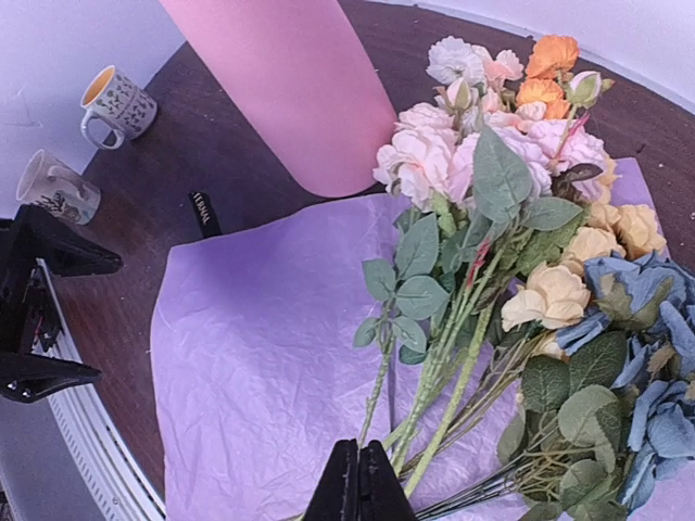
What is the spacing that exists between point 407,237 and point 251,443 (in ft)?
0.775

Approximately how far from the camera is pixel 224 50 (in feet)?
0.645

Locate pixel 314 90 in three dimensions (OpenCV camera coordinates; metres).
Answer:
(-0.027, -0.115, 0.235)

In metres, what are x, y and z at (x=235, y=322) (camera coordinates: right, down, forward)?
(-0.114, 0.063, 0.341)

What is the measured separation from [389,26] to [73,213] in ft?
1.896

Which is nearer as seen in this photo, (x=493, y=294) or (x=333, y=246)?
(x=493, y=294)

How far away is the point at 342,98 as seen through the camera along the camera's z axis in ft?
0.834

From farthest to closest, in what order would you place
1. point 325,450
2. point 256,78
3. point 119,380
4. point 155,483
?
1. point 119,380
2. point 155,483
3. point 325,450
4. point 256,78

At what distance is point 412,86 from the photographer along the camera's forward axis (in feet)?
1.275

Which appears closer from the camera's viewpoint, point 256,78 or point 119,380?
point 256,78

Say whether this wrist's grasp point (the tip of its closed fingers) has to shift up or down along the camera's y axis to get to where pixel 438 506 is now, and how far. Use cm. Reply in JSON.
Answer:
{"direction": "down", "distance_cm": 13.0}

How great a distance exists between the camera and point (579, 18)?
30.8 centimetres

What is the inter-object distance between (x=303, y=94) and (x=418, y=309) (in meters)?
0.170

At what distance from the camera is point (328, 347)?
0.320m

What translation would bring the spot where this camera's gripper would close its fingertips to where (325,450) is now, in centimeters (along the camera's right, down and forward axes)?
(-2.6, 11.2, 19.6)

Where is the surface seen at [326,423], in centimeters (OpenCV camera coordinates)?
(-2.3, 14.3, 29.6)

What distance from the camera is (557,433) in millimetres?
196

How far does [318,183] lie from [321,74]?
0.412 ft

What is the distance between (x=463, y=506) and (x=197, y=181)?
46.6cm

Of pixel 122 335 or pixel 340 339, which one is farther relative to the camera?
pixel 122 335

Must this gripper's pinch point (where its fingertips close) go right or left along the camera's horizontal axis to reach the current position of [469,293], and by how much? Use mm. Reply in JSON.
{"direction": "right", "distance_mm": 77}

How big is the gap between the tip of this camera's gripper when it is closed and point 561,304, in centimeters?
17.3

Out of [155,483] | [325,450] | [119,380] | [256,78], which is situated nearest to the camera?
[256,78]

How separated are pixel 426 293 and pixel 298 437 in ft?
0.566

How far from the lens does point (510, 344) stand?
0.246 m

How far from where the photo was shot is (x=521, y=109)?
0.301 meters

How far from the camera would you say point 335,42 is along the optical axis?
8.73 inches
